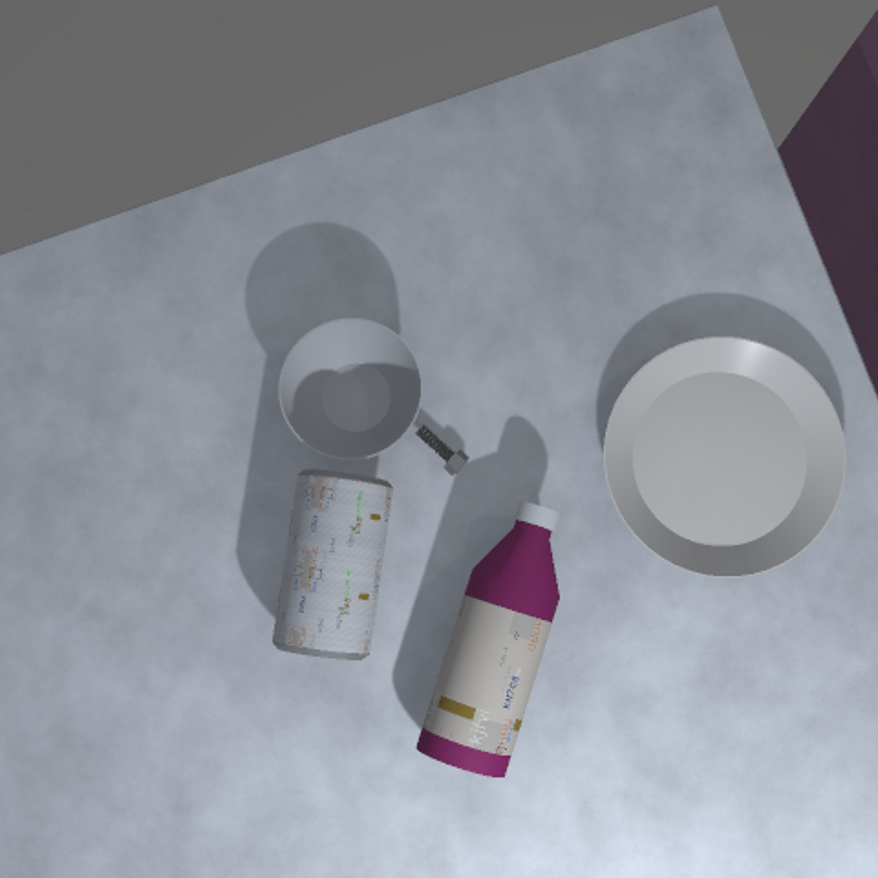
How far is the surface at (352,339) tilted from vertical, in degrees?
31

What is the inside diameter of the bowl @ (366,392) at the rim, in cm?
9.6

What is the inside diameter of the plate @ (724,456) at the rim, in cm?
16.8

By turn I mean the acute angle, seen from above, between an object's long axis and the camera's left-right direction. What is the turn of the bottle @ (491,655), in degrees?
72

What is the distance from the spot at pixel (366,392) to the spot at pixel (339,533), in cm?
12.1

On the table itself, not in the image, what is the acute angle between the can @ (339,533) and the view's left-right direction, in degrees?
82

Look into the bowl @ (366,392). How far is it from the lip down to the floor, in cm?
4.2

